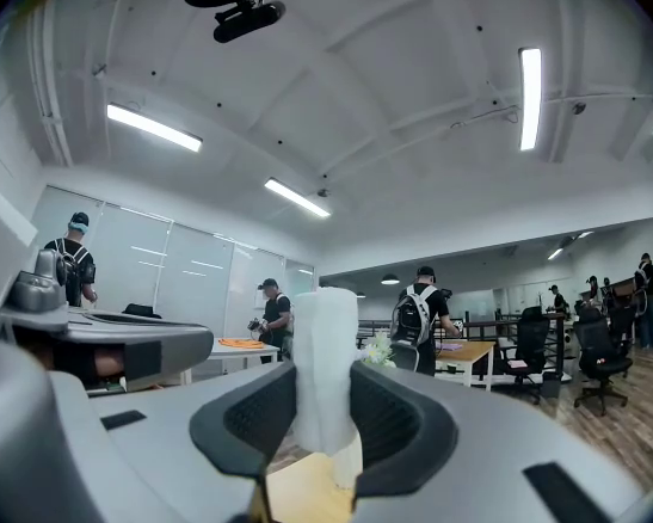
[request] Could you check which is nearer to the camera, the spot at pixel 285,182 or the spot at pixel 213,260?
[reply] The spot at pixel 213,260
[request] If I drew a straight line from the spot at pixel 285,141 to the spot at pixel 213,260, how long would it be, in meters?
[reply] ~2.32 metres
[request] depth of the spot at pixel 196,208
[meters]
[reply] ~2.74 metres
